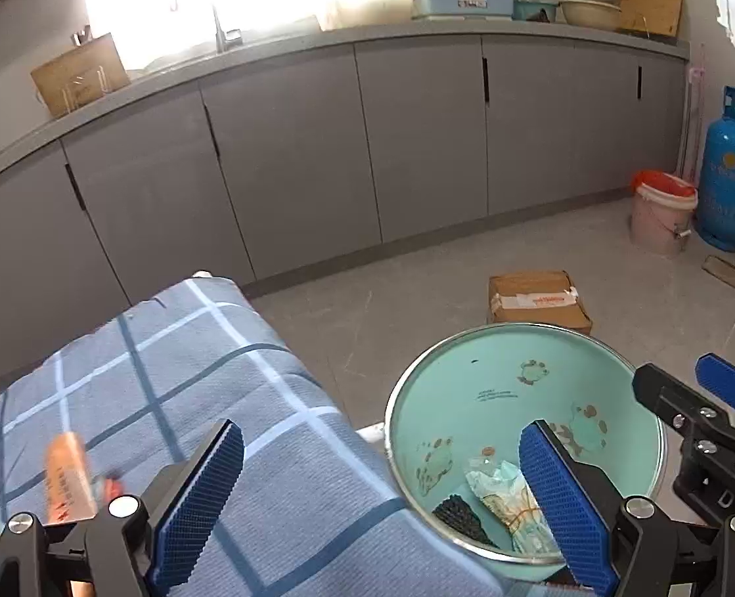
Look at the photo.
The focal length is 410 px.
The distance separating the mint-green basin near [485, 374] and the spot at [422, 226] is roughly 101 centimetres.
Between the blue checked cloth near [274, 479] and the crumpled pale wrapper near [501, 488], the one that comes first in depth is the blue checked cloth.
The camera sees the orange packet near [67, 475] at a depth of 20 centimetres.
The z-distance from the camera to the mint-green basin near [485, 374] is 37 centimetres.
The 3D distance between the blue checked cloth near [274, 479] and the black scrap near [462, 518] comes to 24 centimetres.
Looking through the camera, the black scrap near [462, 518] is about 39 centimetres away.
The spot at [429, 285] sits 125 centimetres from the camera.
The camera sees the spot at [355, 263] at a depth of 135 centimetres.
